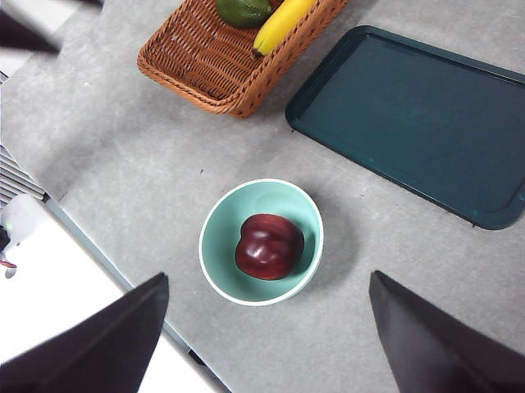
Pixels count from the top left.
The dark tray at (429,116) doesn't move. Which way, right or left, does the teal bowl at (263,196) need to travel in the image to reach it?
Right
To land on the teal bowl at (263,196), should the dark tray at (429,116) move up or down on screen?
Down
